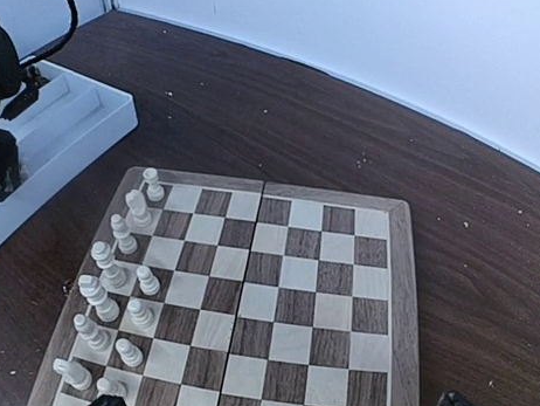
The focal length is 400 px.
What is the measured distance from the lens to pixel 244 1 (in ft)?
1.983

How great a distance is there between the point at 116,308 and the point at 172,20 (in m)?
0.621

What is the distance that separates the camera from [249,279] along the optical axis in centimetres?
31.5

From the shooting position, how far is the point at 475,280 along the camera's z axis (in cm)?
34.5

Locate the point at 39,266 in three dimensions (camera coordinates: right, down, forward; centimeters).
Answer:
(-22.6, 6.1, 34.0)

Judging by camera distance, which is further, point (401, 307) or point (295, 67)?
point (295, 67)

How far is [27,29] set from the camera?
65.4 centimetres

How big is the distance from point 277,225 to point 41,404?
24.9 cm

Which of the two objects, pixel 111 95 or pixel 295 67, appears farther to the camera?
pixel 295 67

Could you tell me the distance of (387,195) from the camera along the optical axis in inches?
16.27

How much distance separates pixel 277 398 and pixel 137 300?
12.2cm

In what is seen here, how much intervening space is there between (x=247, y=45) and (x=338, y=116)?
23.6cm

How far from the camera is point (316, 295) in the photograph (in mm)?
307

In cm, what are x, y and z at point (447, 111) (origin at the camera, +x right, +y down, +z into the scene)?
(25.4, -13.2, 52.2)

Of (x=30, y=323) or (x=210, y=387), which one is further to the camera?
(x=30, y=323)

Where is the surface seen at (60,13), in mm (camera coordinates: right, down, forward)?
(-449, -406, 702)

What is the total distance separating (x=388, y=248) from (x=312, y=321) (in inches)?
3.91

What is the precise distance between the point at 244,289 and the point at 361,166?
213mm

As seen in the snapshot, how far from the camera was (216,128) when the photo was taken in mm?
479

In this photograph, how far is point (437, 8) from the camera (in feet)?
1.443

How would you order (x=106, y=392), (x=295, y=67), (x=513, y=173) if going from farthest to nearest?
(x=295, y=67), (x=513, y=173), (x=106, y=392)

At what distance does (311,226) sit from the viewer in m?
0.352

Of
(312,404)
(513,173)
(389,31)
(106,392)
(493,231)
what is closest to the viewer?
(106,392)
